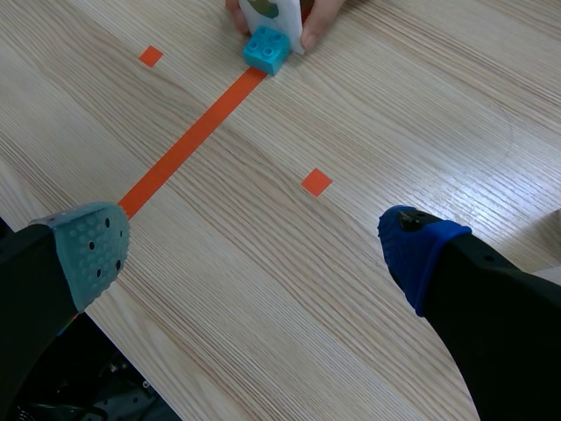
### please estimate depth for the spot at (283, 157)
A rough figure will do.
Somewhere near 309 mm.

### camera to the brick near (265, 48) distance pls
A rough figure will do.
Depth: 313 mm.

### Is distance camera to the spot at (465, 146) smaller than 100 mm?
No.

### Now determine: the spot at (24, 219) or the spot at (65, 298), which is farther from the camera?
The spot at (24, 219) is the farther one.

